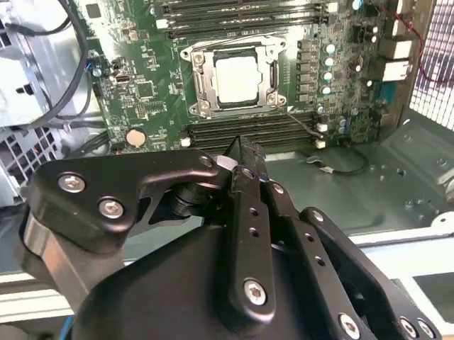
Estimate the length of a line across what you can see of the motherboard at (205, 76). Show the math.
Real span ≈ 30.4 cm
Edge pixels: (93, 76), (405, 76)
Apparent span = 405 − 93 = 312 px
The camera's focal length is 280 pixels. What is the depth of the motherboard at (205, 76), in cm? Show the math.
Depth = focal length × real span / apparent span = 280 × 30.4 / 312 = 27.3 cm
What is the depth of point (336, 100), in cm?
30.6
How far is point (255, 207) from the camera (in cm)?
9.9
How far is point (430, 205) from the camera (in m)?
0.215
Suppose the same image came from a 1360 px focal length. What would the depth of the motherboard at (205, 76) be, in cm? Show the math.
Depth = focal length × real span / apparent span = 1360 × 30.4 / 312 = 132.5 cm
